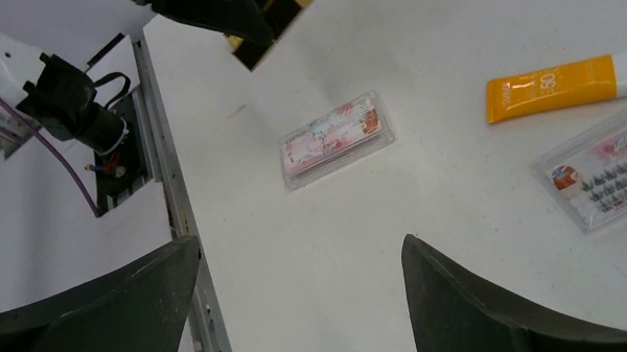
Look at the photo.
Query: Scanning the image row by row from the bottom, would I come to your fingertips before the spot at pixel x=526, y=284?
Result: No.
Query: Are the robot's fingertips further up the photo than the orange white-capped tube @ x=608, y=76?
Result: No.
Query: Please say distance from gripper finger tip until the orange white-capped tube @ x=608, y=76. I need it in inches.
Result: 11.1 in in a straight line.
